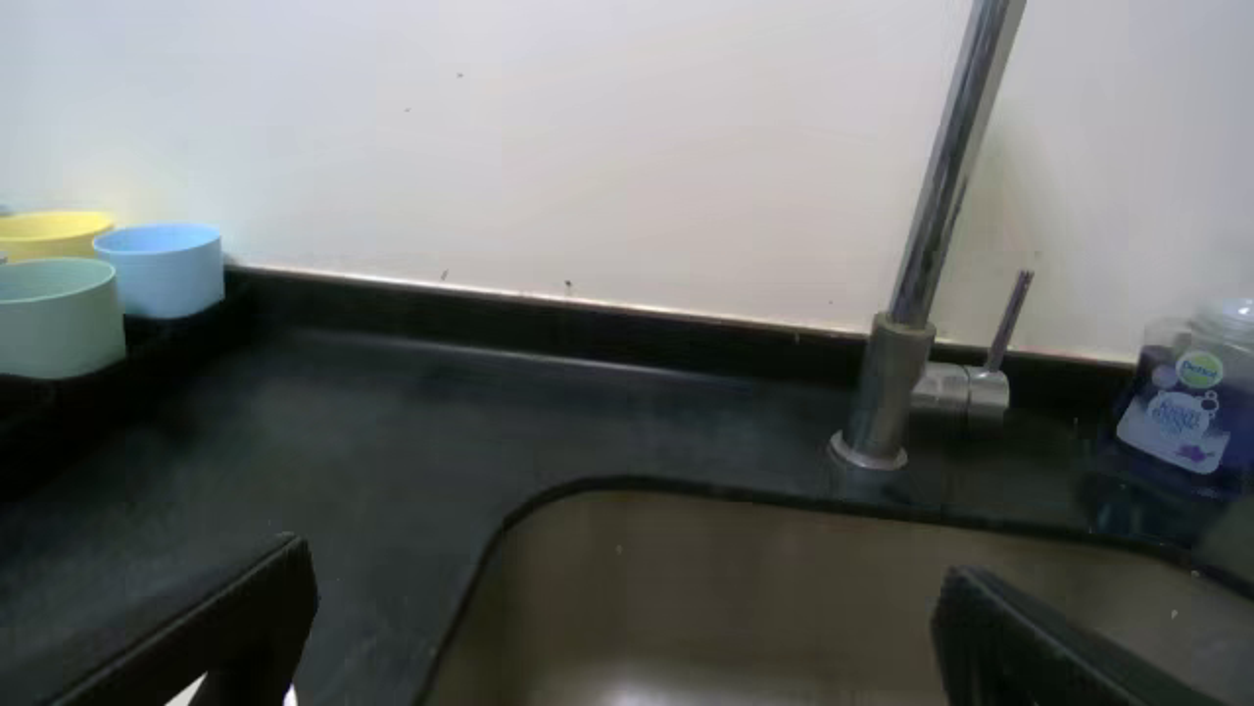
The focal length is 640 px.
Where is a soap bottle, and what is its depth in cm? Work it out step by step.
Position in the image: (1186, 420)
Edge pixels: (1185, 320), (1185, 491)
Span in pixels = 491 - 320 = 171 px
Real span ≈ 11.6 cm
Distance from the camera = focal length · real span / span in pixels = 640 · 11.6 / 171 = 43.4 cm
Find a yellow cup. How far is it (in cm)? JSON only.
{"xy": [46, 234], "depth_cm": 47.6}
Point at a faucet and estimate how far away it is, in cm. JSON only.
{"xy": [898, 371], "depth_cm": 39.2}
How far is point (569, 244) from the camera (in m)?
0.494
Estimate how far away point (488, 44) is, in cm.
44.0
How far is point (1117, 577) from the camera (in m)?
0.362
